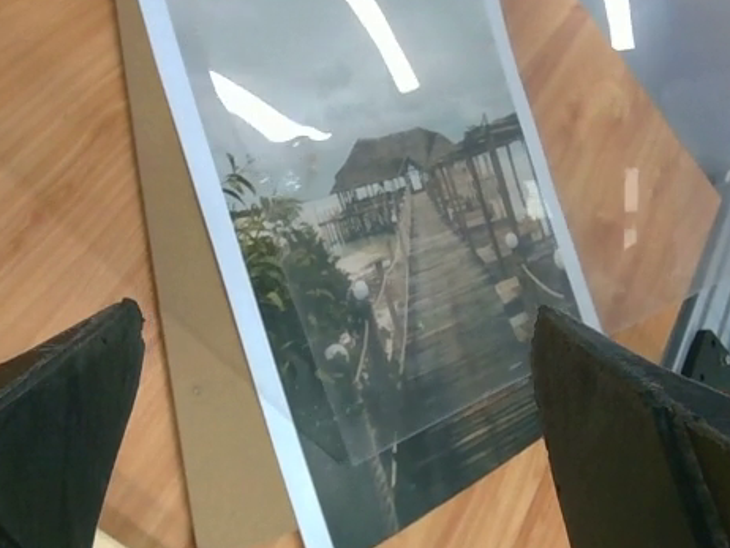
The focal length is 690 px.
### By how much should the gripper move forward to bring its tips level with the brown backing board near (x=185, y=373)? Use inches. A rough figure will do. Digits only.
4

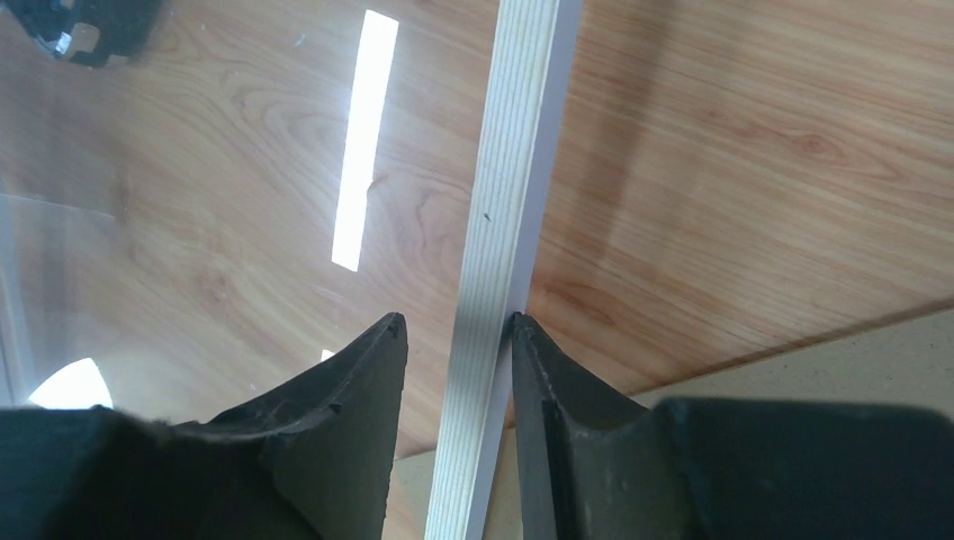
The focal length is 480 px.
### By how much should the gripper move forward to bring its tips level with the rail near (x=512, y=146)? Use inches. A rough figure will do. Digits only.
1

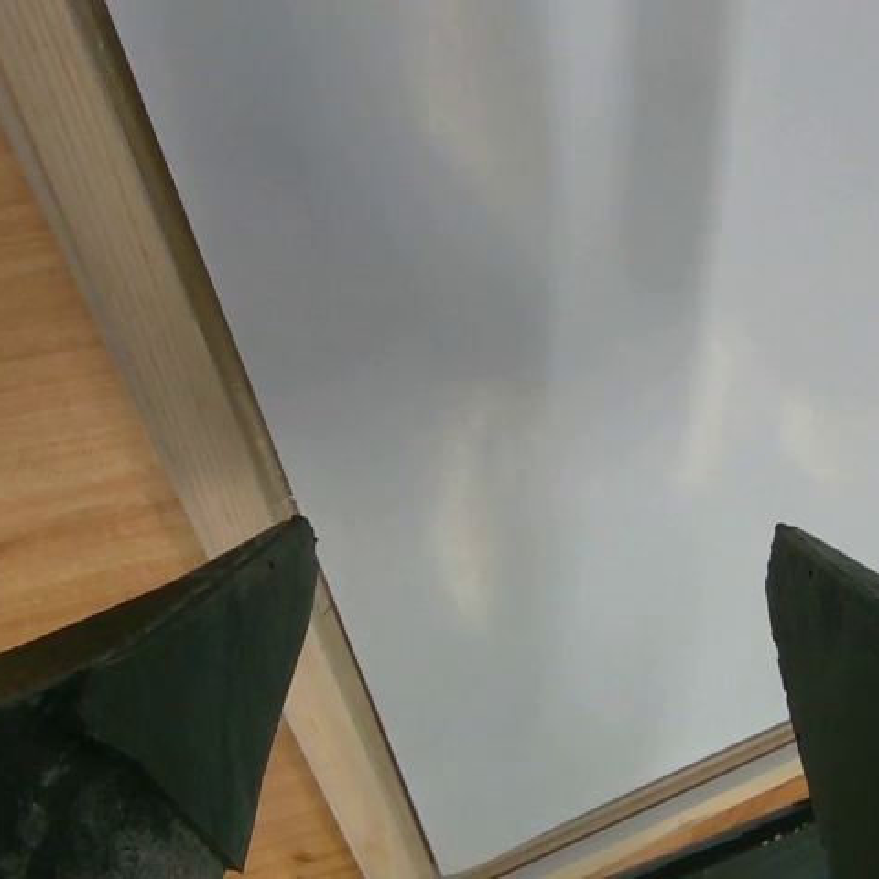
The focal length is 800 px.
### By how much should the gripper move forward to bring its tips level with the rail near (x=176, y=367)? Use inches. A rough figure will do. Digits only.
1

